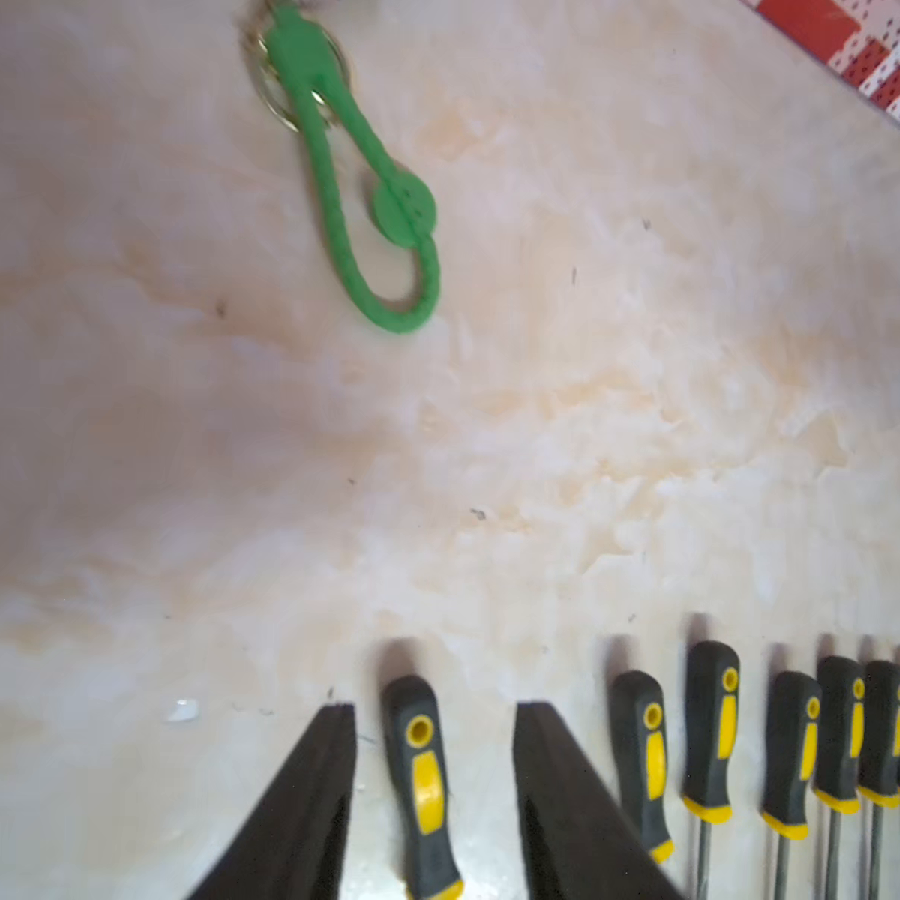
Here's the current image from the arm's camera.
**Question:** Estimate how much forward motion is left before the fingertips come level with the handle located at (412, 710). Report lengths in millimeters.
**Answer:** 36 millimetres.

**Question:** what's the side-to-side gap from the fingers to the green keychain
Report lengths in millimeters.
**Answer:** My estimate is 36 millimetres to the left.

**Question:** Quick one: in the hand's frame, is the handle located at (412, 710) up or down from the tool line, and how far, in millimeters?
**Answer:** Go 43 millimetres down.

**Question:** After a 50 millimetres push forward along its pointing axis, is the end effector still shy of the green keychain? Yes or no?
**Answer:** yes

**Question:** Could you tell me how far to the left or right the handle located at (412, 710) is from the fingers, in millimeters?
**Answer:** About 6 millimetres to the left, I think.

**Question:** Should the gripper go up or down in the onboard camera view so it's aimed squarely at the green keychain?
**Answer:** The gripper should go up.

